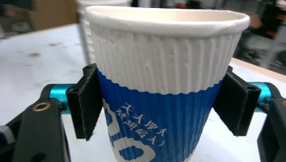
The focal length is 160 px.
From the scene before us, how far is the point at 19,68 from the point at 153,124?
39.3cm

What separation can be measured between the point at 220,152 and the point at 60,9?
201.2 centimetres

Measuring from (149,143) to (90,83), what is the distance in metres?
0.043

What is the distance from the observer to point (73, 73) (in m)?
0.332

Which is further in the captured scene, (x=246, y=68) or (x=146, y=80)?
(x=246, y=68)

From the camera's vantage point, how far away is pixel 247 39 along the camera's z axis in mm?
1573

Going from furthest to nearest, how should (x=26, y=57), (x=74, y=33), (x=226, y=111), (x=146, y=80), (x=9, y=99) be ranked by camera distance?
(x=74, y=33) → (x=26, y=57) → (x=9, y=99) → (x=226, y=111) → (x=146, y=80)

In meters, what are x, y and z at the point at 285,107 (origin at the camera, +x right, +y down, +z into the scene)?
(0.058, 0.011, 0.064)

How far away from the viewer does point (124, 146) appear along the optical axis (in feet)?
0.291

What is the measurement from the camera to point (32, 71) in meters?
0.339

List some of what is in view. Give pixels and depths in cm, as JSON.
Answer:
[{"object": "single blue-and-white ribbed paper cup", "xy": [163, 89], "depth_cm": 6.3}]

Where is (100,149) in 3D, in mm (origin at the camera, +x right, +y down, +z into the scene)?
(-52, 84, 193)

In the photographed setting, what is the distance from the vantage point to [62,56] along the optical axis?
15.68 inches

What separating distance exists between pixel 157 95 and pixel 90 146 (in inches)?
6.60

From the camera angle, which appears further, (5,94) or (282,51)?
(282,51)

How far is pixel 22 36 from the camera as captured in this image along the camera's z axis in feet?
1.653

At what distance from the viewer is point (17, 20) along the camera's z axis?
6.687ft

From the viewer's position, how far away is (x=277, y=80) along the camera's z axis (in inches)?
12.43
